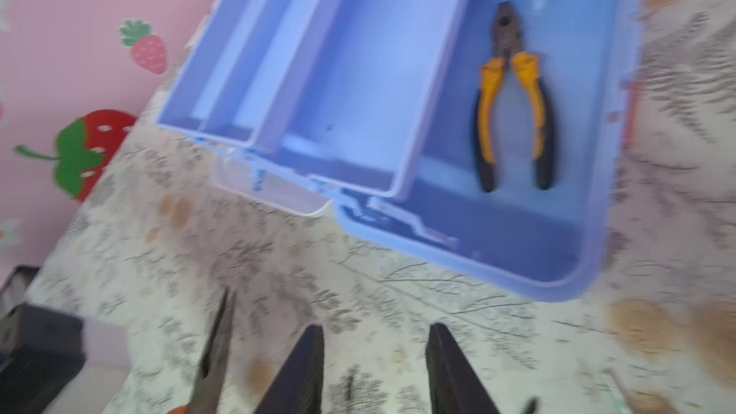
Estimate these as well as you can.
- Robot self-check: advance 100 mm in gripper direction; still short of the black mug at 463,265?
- not in frame
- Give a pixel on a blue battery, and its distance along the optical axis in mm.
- no blue battery in view
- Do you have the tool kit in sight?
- yes
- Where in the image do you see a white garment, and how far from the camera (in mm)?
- not visible
